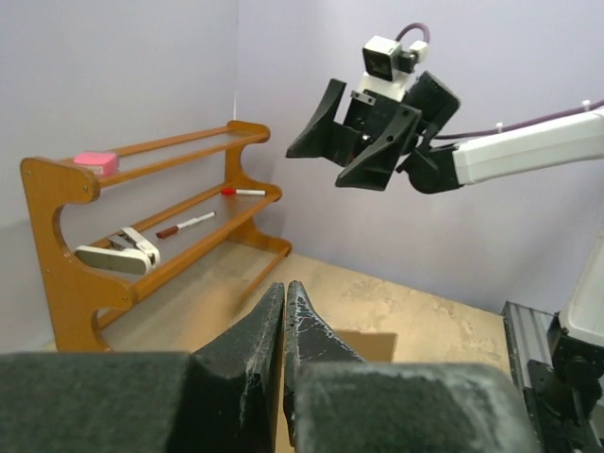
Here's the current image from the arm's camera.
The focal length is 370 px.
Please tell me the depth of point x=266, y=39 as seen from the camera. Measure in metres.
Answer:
0.836
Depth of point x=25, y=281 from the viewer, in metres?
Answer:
0.532
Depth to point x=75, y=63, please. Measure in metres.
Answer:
0.523
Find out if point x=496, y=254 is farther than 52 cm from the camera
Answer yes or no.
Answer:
yes
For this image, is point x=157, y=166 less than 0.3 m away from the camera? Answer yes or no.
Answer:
no
